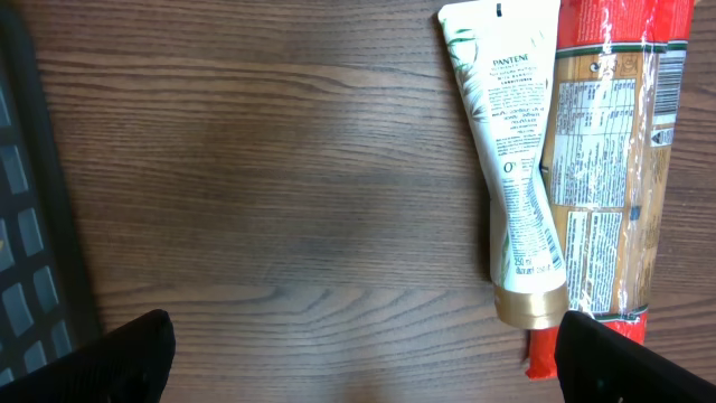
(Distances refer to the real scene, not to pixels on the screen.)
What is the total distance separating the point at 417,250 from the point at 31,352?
10.14 inches

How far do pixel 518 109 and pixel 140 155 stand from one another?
0.828ft

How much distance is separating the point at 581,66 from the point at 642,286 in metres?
0.16

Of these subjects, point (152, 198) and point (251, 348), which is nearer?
point (152, 198)

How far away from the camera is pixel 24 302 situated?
0.22 metres

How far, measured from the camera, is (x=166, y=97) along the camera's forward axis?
0.24 metres

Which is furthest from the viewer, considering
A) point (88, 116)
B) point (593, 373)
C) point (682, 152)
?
point (682, 152)

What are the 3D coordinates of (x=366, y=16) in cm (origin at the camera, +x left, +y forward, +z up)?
(-0.4, 23.6, 12.2)

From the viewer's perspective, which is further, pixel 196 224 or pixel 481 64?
pixel 196 224

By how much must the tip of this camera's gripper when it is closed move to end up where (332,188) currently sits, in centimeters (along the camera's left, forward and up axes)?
(1.8, 16.7, 4.4)

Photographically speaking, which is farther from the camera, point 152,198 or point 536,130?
point 152,198

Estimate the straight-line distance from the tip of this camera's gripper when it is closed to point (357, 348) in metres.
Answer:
0.22

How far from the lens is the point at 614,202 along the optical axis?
0.24 m

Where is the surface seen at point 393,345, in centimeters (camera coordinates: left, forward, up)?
(-2.7, 29.5, -11.6)

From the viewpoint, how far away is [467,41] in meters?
0.23

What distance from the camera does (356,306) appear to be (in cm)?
28.5

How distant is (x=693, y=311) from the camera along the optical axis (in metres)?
0.30

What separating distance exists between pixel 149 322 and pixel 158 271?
0.702ft

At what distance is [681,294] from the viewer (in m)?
0.29

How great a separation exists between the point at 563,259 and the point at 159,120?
0.945 ft

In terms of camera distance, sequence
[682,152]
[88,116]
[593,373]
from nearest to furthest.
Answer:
[593,373] → [88,116] → [682,152]

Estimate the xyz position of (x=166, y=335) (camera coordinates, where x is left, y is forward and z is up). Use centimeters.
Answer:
(5.0, 9.2, -3.4)

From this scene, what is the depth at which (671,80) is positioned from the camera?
0.22 metres

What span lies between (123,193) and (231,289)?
0.339 feet

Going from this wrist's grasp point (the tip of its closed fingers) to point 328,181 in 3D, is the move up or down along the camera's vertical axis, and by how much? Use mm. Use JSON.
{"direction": "up", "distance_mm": 49}

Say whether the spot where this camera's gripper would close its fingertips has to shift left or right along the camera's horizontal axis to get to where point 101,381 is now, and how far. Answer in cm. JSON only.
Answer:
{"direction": "left", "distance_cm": 4.9}

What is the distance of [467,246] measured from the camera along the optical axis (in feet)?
0.91
